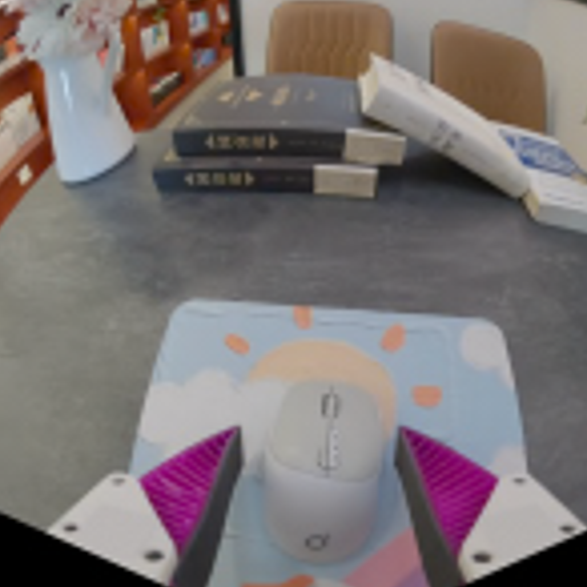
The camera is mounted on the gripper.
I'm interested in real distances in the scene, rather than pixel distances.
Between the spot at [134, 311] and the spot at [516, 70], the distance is 109.3 cm.
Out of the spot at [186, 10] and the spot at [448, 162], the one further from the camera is the spot at [186, 10].
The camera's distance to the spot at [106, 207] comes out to 35.9 cm.
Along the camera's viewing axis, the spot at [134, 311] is 26.4 cm out.
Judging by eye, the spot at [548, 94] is 81.0 cm from the camera.
